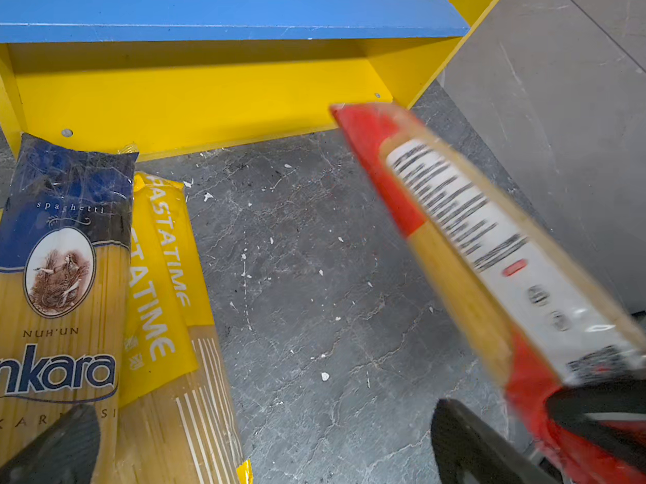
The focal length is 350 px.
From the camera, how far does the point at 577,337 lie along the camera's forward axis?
19.7 cm

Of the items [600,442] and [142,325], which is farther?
[142,325]

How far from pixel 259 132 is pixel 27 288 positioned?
0.289 metres

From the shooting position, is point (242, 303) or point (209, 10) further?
point (242, 303)

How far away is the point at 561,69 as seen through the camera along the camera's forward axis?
0.589 metres

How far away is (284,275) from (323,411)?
0.396 ft

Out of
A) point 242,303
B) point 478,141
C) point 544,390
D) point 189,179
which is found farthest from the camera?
point 478,141

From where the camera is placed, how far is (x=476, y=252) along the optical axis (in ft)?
0.697

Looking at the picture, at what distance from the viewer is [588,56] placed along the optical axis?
56.3 cm

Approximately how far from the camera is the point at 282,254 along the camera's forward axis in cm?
36.2

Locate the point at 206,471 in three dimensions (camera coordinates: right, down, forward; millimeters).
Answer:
(-70, 127, 201)

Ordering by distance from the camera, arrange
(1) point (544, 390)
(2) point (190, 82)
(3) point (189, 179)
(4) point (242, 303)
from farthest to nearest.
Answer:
(2) point (190, 82) → (3) point (189, 179) → (4) point (242, 303) → (1) point (544, 390)

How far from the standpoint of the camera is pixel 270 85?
1.470 ft

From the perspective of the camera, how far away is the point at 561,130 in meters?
0.611

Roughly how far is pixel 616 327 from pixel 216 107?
0.382m

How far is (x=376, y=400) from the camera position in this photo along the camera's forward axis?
13.46 inches

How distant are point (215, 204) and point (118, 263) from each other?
0.146m

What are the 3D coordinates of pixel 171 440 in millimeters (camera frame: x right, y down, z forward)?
(-92, 113, 201)

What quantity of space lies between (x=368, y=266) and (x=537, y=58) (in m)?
0.461

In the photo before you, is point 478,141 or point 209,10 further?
point 478,141

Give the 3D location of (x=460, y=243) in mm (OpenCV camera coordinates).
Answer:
(77, 0, 215)

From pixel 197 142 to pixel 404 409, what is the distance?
12.98 inches

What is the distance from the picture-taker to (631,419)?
177 mm
